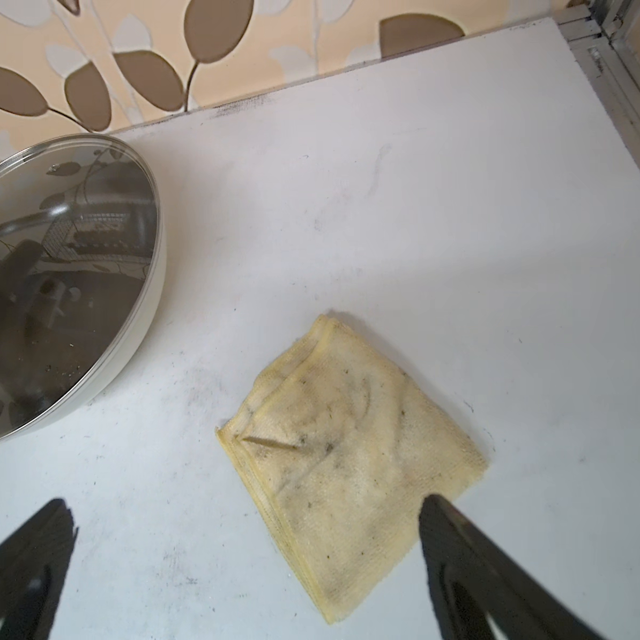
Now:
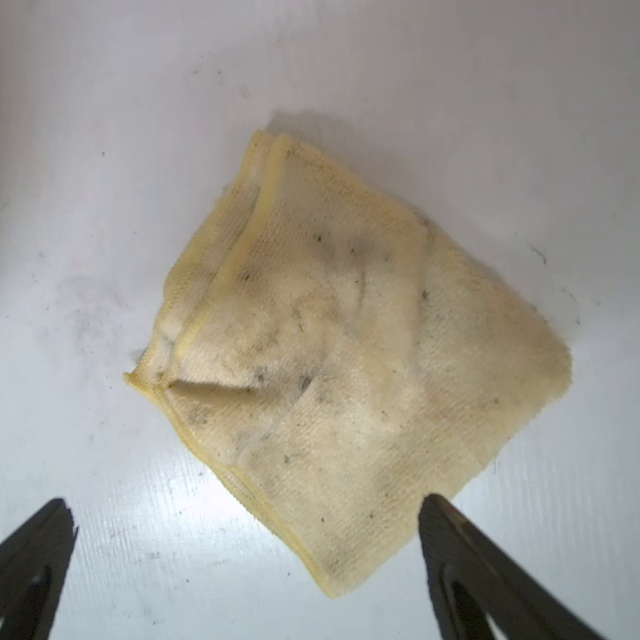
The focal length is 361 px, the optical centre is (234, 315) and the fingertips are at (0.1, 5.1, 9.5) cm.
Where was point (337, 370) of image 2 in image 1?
[349, 449]
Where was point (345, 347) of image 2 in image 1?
[355, 436]
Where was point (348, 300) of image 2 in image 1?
[359, 407]
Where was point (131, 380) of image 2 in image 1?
[217, 433]
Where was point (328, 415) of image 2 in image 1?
[341, 476]
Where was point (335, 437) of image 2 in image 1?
[343, 493]
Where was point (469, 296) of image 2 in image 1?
[425, 414]
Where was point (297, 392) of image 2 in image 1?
[323, 453]
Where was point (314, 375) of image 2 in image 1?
[335, 445]
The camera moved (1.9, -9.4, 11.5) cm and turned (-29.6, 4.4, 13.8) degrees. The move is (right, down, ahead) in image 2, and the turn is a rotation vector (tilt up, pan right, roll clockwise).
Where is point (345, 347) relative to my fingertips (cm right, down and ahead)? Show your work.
Same point in image 1: (355, 436)
Lens distortion: small, but non-square pixels can throw off triangulation
Depth by eye ~ 15.7 cm
Right of the camera = (x - centre x) * depth / focal length = (345 - 234) * 15.7 / 361 = 4.8 cm
Down from the camera = (y - centre y) * depth / focal length = (347 - 315) * 15.7 / 361 = 1.4 cm
From the fingertips = (right, down, depth) - fingertips = (4.8, 1.4, 15.7) - (0.1, 5.1, 9.5) = (4.7, -3.7, 6.2) cm
Between the fingers? no
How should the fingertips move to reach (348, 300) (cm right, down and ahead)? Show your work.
Same point in image 1: (359, 407)
Lens distortion: small, but non-square pixels can throw off triangulation
Depth by eye ~ 15.4 cm
Right of the camera = (x - centre x) * depth / focal length = (348 - 234) * 15.4 / 361 = 4.9 cm
Down from the camera = (y - centre y) * depth / focal length = (300 - 315) * 15.4 / 361 = -0.6 cm
From the fingertips = (right, down, depth) - fingertips = (4.9, -0.6, 15.4) - (0.1, 5.1, 9.5) = (4.8, -5.7, 5.9) cm
Between the fingers? no
